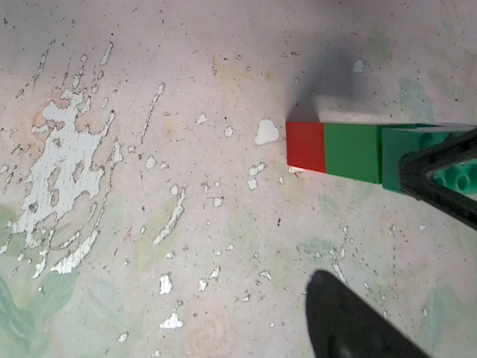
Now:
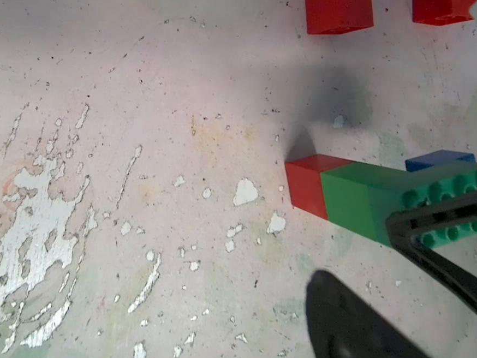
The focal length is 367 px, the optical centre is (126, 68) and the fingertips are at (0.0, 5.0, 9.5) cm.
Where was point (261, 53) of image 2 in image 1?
out of view
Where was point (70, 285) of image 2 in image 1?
[97, 215]
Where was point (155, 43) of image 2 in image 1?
out of view
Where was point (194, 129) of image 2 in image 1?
[215, 68]
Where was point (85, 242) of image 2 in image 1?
[111, 174]
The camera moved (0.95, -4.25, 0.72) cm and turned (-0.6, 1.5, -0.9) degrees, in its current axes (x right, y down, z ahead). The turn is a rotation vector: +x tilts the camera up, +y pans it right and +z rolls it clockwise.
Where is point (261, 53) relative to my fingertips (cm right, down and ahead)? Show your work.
Same point in image 1: out of view, so can't triangulate
Depth ~ 28.5 cm
Right of the camera = (x - centre x) * depth / focal length = (261 - 126) * 28.5 / 367 = 10.5 cm
Down from the camera = (y - centre y) * depth / focal length = (53 - 68) * 28.5 / 367 = -1.2 cm
Offset = (right, down, depth) - fingertips = (10.5, -1.2, 28.5) - (0.0, 5.0, 9.5) = (10.5, -6.2, 19.0) cm
Between the fingers? no
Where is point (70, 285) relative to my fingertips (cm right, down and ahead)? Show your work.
Same point in image 1: (97, 215)
Lens distortion: small, but non-square pixels can throw off triangulation
Depth ~ 23.8 cm
Right of the camera ~ -3.6 cm
Down from the camera ~ 13.1 cm
Offset = (right, down, depth) - fingertips = (-3.6, 13.1, 23.8) - (0.0, 5.0, 9.5) = (-3.6, 8.1, 14.3) cm
Between the fingers? no
